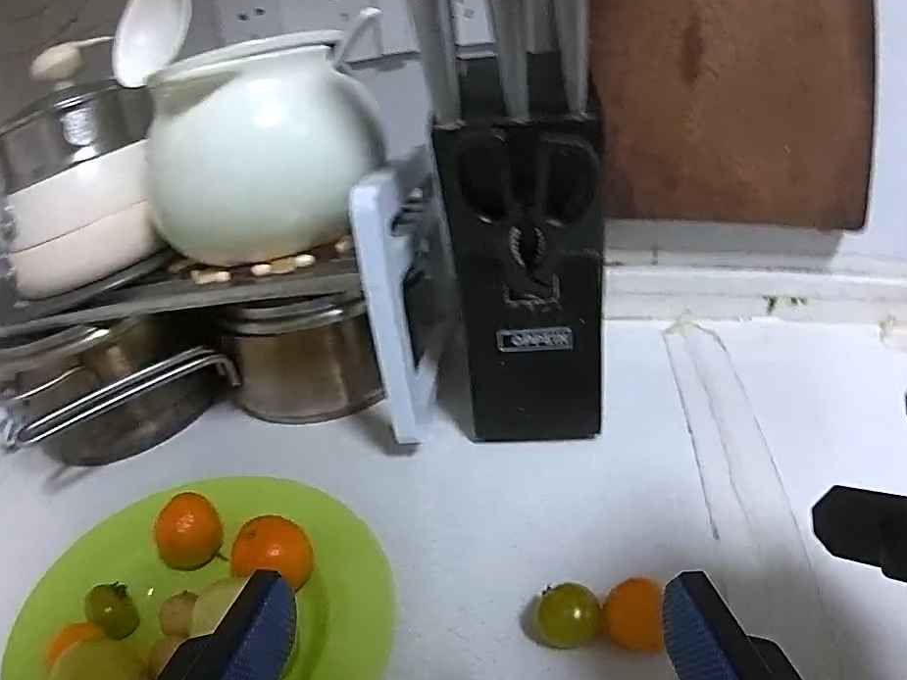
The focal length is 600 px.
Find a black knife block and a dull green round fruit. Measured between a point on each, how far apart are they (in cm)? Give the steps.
Black knife block: at (521, 187), depth ≈ 27.8 cm
Dull green round fruit: at (570, 620), depth ≈ 24.0 cm
Gap across the image ≈ 19.7 cm
Depth gap = 27.8 - 24.0 = 3.8 cm
Total distance = sqrt(gap across the image^2 + depth gap^2) = sqrt(19.7^2 + 3.8^2) = 20.1 cm
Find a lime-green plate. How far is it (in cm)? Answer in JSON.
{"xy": [329, 678], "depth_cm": 23.2}
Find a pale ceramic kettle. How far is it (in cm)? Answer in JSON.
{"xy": [265, 133], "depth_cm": 27.4}
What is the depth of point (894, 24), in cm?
33.2
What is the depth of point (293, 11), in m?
0.397
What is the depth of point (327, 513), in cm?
31.1
